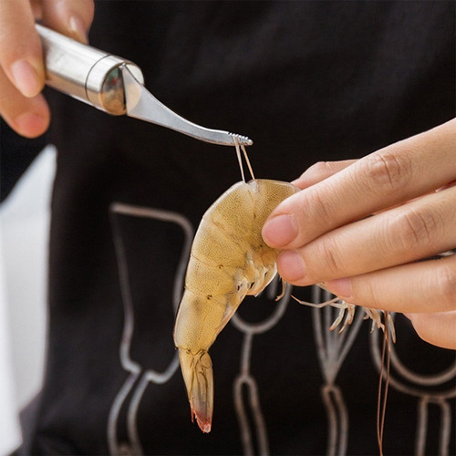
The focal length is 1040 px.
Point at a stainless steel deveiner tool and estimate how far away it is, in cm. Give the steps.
Pixel: (114, 86)
Edges: (36, 25), (249, 144)
Apparent size = √((249 - 36)² + (144 - 25)²) = 244 px
Physical size ≈ 7.6 cm
Distance = focal length · physical size / apparent size = 1040 · 7.6 / 244 = 32.4 cm
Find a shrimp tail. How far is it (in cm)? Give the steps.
Pixel: (199, 386)
Edges: (189, 350), (206, 431)
Apparent size = √((206 - 189)² + (431 - 350)²) = 83 px
Physical size ≈ 2.6 cm
Distance = focal length · physical size / apparent size = 1040 · 2.6 / 83 = 32.6 cm
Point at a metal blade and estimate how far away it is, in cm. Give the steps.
Pixel: (168, 117)
Edges: (125, 92), (249, 145)
Apparent size = √((249 - 125)² + (145 - 92)²) = 135 px
Physical size ≈ 4.2 cm
Distance = focal length · physical size / apparent size = 1040 · 4.2 / 135 = 32.4 cm
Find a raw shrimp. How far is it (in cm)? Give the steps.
Pixel: (223, 279)
Edges: (192, 416), (258, 179)
Apparent size = √((258 - 192)² + (416 - 179)²) = 246 px
Physical size ≈ 7.5 cm
Distance = focal length · physical size / apparent size = 1040 · 7.5 / 246 = 31.7 cm
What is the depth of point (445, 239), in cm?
30.1
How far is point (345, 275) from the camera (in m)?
0.31
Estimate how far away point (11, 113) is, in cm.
37.7
